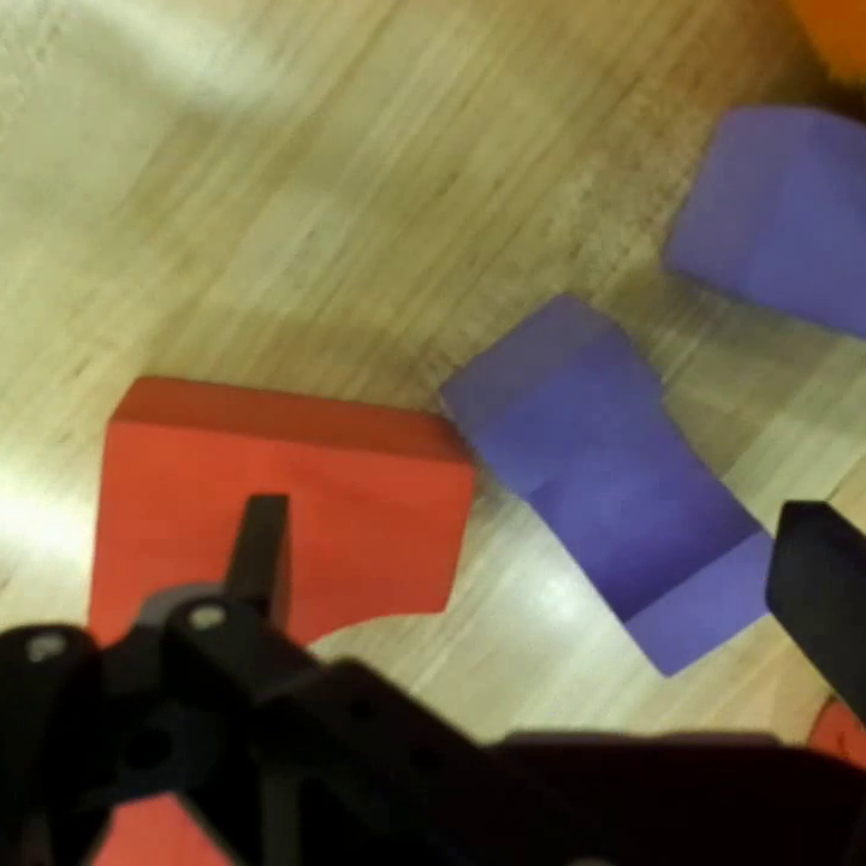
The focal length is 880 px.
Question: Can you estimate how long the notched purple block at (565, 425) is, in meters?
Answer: My estimate is 0.082 m.

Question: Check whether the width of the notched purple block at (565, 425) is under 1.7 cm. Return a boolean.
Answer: False

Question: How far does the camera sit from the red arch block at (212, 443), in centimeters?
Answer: Roughly 17.4 cm.

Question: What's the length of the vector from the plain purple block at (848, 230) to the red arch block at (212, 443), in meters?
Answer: ~0.127 m

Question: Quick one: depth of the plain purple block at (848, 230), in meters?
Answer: 0.165 m from the camera.

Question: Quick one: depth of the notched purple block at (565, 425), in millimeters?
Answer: The camera is 178 mm from the notched purple block at (565, 425).

